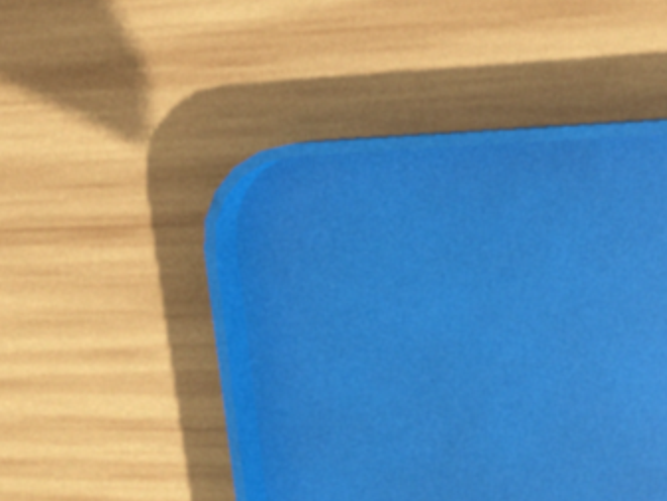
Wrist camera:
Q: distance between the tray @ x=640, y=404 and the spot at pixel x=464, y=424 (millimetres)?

The distance is about 41 mm.

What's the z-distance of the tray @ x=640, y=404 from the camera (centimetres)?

Looks like 18.4 cm.

